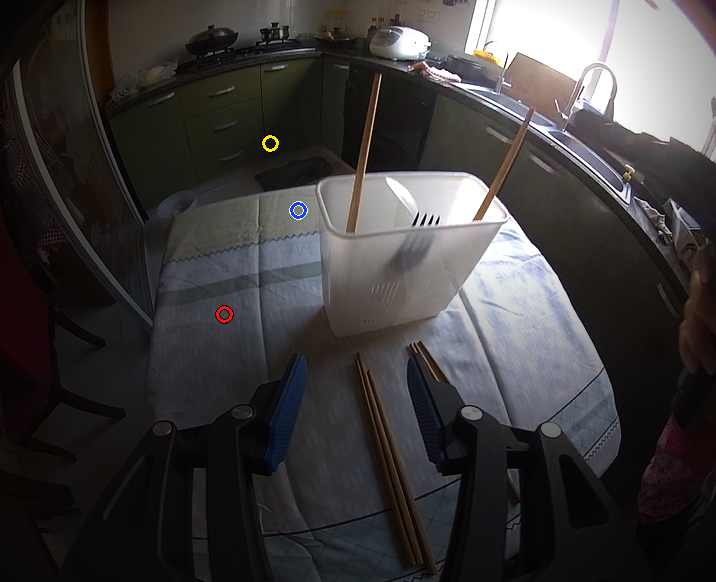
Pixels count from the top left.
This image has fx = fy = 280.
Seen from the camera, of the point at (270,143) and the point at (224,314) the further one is the point at (270,143).
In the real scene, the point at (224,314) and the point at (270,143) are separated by 162 centimetres, point to point.
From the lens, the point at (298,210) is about 40 centimetres away.
